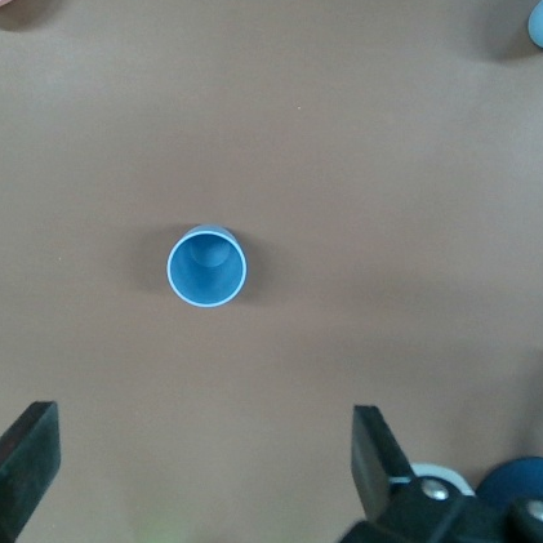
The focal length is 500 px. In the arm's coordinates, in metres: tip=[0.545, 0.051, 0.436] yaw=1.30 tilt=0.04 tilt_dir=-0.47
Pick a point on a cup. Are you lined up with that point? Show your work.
Cup: at (207, 262)
Where the gripper would land: (231, 243)
Gap right in the image ≈ -0.032 m
Gap up in the image ≈ -0.040 m
Image right, in the arm's axes = (cos(yaw), sin(yaw)) = (cos(1.30), sin(1.30)) = (0.267, 0.964)
Image up, in the arm's axes = (-sin(yaw), cos(yaw)) = (-0.964, 0.267)
Move = gap right · image right + gap up · image up = -0.032 · (0.267, 0.964) + (-0.040) · (-0.964, 0.267) = (0.030, -0.042) m
Target = tip + move = (0.545, 0.051) + (0.030, -0.042) = (0.575, 0.009) m
Distance to move = √(0.030² + (-0.042)²) = 0.052 m
Lined up (within 0.02 m)? 0.052 ≥ 0.02, so no
